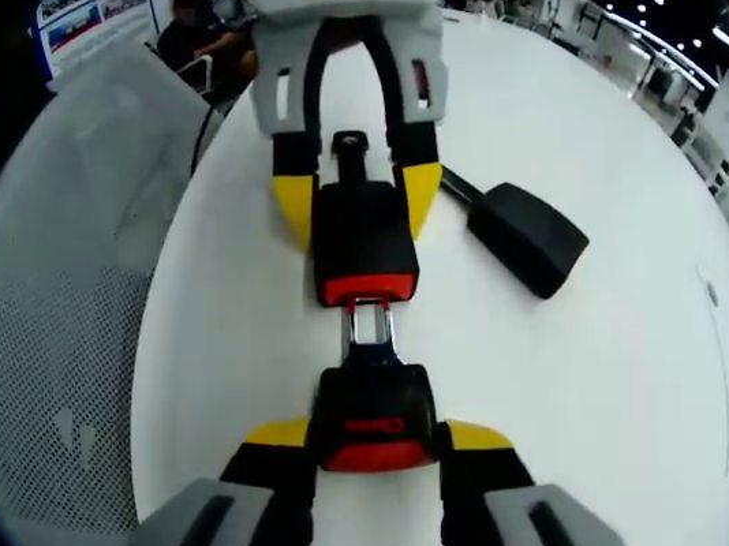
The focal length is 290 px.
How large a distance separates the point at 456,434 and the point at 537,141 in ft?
1.003

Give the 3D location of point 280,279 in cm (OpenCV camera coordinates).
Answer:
(-4.8, 0.3, 16.0)

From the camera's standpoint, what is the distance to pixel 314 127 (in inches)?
5.21

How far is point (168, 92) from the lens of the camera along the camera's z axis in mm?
197

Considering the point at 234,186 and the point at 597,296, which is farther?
the point at 234,186

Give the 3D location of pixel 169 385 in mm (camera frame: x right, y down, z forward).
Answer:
(-109, 60, 126)

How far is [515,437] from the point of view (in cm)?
11.7

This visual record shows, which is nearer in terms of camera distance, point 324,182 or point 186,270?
point 186,270

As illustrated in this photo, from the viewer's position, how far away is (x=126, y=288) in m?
0.159

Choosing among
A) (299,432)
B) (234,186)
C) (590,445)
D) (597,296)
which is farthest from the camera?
(234,186)

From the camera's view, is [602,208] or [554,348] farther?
[602,208]

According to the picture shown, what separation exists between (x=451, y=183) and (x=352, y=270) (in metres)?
0.110

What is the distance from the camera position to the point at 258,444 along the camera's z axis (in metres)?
0.076

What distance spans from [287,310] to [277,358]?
27mm

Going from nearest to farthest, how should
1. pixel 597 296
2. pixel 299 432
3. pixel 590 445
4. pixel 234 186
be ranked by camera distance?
pixel 299 432 → pixel 590 445 → pixel 597 296 → pixel 234 186

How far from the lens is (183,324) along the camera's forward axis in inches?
5.68

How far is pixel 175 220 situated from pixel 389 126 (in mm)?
168

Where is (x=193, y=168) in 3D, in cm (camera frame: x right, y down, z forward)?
(-15.9, -10.1, 22.4)

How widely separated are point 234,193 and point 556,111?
44.6 centimetres

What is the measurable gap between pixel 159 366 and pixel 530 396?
211mm

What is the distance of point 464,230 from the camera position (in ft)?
0.594

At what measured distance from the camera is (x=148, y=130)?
7.47 inches

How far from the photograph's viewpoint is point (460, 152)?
0.741ft
